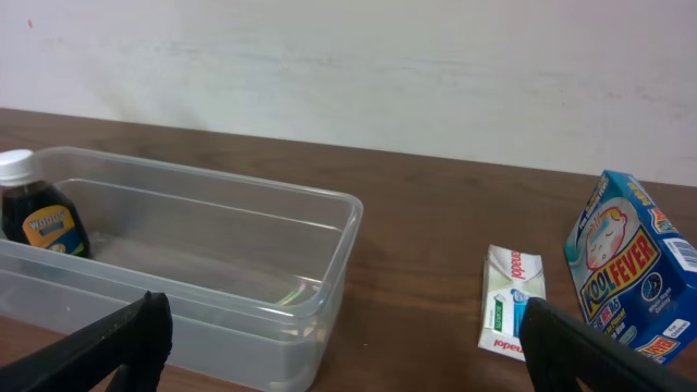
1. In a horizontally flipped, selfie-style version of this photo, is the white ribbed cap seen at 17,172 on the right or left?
Right
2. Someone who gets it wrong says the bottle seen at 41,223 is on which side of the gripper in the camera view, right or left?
Right
